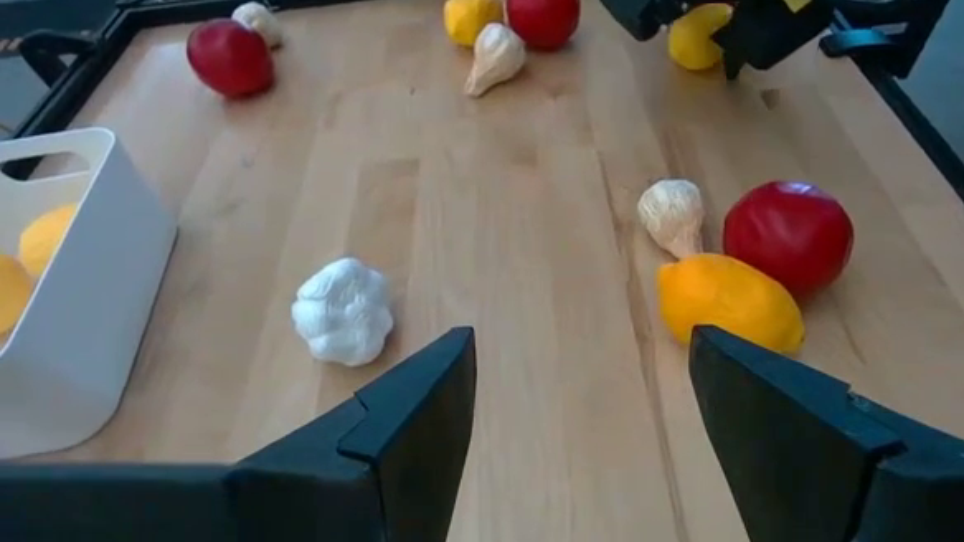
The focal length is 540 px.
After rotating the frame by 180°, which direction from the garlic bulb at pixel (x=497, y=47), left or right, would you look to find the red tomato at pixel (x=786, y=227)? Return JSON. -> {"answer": "left"}
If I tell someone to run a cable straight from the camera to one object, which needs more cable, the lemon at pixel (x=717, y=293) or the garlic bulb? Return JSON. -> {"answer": "the garlic bulb"}
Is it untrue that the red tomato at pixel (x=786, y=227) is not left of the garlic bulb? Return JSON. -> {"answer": "no"}
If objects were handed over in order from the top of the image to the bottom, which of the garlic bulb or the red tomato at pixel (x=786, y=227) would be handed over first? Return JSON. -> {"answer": "the garlic bulb"}
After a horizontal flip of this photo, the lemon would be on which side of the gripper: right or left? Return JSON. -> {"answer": "left"}
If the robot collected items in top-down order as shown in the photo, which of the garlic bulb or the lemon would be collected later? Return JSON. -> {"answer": "the lemon"}
